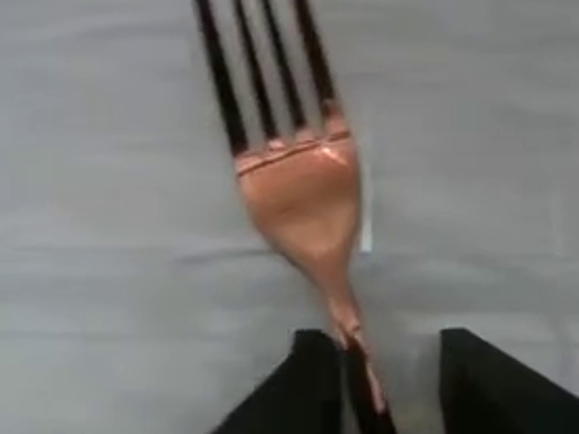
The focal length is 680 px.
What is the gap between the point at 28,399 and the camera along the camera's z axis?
0.106m

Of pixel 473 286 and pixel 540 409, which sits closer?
pixel 540 409

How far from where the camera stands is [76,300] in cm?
10.9

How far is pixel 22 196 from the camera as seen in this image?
4.47 inches

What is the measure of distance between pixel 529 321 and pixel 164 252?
5.9cm

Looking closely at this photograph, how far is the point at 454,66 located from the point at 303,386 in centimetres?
6.3

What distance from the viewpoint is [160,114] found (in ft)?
0.381

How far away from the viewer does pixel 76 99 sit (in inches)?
4.61

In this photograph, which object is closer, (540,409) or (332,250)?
(540,409)

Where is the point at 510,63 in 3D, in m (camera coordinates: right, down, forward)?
(0.038, -0.026, 0.116)

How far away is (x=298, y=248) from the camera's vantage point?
0.356 ft

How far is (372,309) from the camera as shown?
10.5cm

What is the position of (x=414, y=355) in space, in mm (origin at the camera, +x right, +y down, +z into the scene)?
(19, 21, 102)

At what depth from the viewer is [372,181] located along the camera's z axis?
112 millimetres

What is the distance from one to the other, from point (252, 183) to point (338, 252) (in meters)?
0.018

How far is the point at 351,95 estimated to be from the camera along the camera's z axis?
0.116m

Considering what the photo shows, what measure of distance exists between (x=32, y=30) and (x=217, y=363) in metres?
0.065

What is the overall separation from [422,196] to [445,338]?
0.079 ft

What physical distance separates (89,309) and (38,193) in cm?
2.1

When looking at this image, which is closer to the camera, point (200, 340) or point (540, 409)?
point (540, 409)

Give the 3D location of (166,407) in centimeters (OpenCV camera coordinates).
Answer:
(-1.9, 3.0, 10.5)
